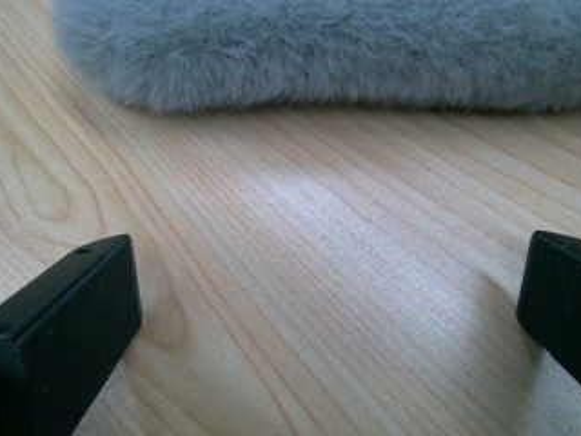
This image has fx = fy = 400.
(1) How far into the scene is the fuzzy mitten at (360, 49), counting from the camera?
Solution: about 10.9cm
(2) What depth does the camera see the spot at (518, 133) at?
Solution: about 12.2cm
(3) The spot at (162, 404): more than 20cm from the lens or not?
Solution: no
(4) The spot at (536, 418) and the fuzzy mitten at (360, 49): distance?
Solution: about 10.0cm
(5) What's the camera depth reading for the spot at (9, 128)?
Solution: about 12.5cm
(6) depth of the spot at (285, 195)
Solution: about 11.3cm
